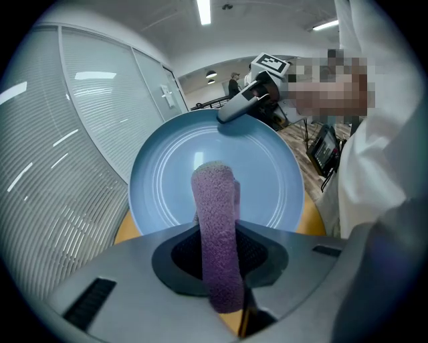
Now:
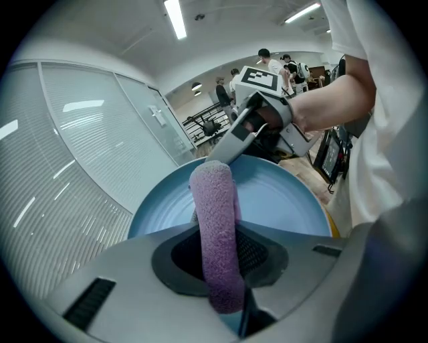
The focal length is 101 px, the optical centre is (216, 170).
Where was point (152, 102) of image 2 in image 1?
[164, 82]
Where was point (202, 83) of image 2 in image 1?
[217, 72]
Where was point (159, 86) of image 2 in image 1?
[174, 67]
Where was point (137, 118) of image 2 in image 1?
[147, 96]
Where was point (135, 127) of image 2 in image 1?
[144, 104]
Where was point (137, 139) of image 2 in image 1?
[144, 116]
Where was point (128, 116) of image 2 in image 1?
[139, 92]
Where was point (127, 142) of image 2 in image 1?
[134, 116]
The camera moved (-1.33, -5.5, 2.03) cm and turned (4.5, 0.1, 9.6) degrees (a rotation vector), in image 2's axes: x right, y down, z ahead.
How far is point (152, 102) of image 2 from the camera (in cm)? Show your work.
Same point in image 1: (164, 82)
Lens distortion: too large to triangulate
Estimated depth: about 168.0 cm
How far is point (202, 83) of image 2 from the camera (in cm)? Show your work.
Same point in image 1: (217, 72)
Lens distortion: too large to triangulate
Estimated depth: about 374.3 cm
